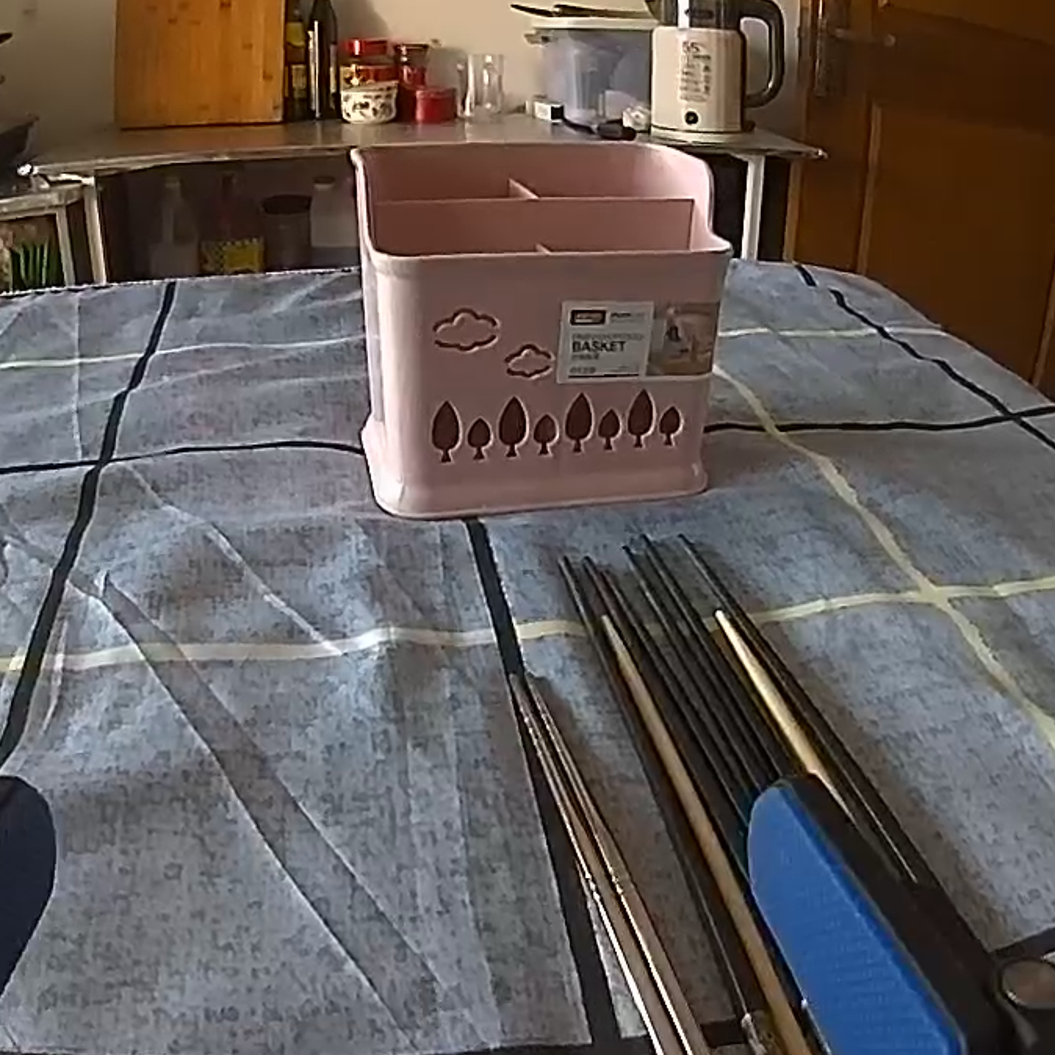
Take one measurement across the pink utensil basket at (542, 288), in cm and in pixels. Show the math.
Physical span ≈ 14.6 cm
Edge pixels: (366, 333), (718, 322)
Span in the image = √((718 − 366)² + (333 − 322)²) = 352 px
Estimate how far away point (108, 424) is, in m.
0.477
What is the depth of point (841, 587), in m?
0.343
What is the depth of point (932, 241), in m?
1.534
